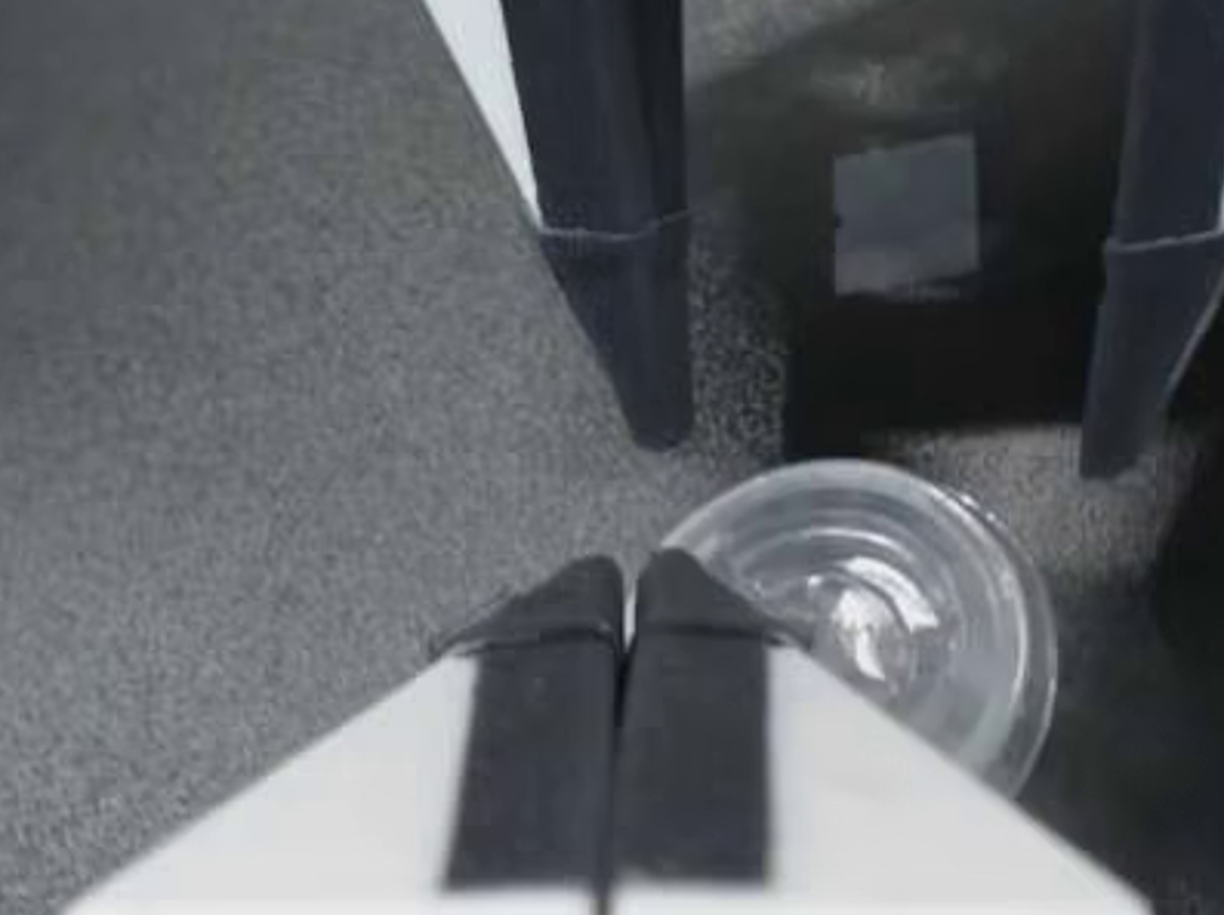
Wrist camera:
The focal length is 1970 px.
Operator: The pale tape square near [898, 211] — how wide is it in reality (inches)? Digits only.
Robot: 0.7
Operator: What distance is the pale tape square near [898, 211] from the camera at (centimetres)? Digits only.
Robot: 25.5
